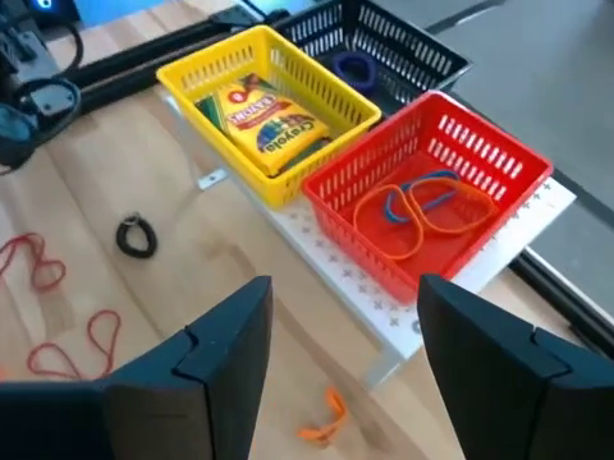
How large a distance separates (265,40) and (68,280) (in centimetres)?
32.0

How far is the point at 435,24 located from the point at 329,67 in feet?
6.894

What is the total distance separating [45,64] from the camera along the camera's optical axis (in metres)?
0.596

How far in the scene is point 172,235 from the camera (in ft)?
1.568

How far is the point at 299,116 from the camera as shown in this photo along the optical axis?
0.356 metres

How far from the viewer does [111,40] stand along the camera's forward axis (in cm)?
66.4

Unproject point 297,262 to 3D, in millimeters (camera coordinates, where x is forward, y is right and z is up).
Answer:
(464, -10, -36)

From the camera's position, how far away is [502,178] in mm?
324

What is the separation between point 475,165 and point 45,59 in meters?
0.612

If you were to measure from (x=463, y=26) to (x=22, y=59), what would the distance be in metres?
2.193

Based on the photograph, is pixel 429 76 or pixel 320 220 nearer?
pixel 320 220

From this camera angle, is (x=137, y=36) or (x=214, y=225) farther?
(x=137, y=36)

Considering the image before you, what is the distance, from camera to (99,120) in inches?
22.55

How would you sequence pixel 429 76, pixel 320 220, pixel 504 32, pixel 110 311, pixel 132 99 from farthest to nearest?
pixel 504 32
pixel 132 99
pixel 110 311
pixel 429 76
pixel 320 220

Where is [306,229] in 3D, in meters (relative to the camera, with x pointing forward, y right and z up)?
(0.326, 0.000, 0.001)

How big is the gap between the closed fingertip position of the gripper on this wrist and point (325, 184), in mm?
193

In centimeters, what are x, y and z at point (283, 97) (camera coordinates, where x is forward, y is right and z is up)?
(36.9, -2.1, 11.7)

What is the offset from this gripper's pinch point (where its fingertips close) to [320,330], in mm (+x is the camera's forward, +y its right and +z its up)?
(316, 1, -84)

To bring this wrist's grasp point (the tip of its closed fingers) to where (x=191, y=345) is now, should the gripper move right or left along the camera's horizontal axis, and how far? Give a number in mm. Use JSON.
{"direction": "left", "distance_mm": 32}

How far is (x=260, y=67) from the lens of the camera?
391mm

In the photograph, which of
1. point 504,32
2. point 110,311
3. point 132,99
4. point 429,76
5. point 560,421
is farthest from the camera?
point 504,32

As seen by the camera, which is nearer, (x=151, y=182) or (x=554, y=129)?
(x=151, y=182)

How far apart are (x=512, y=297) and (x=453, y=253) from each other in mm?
188

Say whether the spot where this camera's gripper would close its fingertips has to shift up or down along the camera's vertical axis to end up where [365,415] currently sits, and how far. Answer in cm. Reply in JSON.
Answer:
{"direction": "down", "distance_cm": 15.3}

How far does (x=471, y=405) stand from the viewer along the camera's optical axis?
7.9cm

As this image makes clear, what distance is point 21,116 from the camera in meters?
0.380

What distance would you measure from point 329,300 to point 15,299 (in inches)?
12.78
